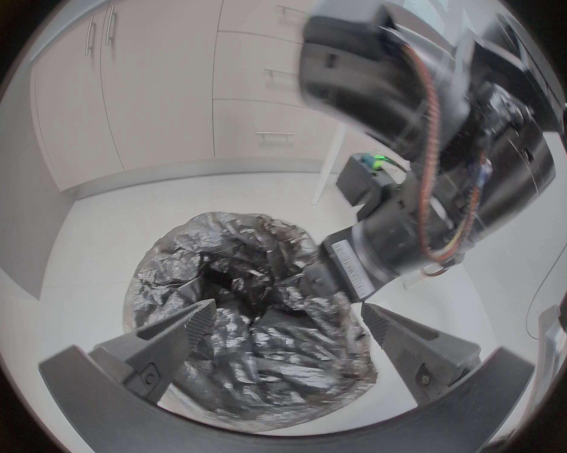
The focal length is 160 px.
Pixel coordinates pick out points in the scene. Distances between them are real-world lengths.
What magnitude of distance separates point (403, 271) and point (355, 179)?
0.246ft

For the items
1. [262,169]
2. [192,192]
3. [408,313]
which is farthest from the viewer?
[262,169]

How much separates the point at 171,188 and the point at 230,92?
1.449ft

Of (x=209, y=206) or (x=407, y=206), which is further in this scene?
(x=209, y=206)

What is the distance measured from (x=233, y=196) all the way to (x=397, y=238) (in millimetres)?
593

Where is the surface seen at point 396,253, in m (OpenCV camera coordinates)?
(0.067, 0.016, 0.078)

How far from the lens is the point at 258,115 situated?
1.550ft

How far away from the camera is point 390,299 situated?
41.6 centimetres

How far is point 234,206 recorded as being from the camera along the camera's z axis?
559 millimetres

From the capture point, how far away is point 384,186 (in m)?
0.094

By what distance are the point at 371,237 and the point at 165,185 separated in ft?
2.530

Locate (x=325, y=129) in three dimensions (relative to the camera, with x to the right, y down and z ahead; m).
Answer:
(0.176, -0.414, 0.584)

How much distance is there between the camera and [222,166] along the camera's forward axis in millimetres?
622

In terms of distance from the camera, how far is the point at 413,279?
481 mm

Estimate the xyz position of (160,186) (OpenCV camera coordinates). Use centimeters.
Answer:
(-53.8, -17.6, 55.9)

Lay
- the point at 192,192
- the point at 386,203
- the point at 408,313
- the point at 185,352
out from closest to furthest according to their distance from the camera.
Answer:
the point at 185,352 → the point at 386,203 → the point at 408,313 → the point at 192,192

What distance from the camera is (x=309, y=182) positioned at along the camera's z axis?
76.9cm

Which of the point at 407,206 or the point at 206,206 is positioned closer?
the point at 407,206

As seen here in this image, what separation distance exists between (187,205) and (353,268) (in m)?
0.598

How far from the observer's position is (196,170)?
59.6cm

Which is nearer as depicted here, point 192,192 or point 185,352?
point 185,352

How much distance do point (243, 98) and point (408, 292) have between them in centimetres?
88.4

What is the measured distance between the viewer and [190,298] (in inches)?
4.71
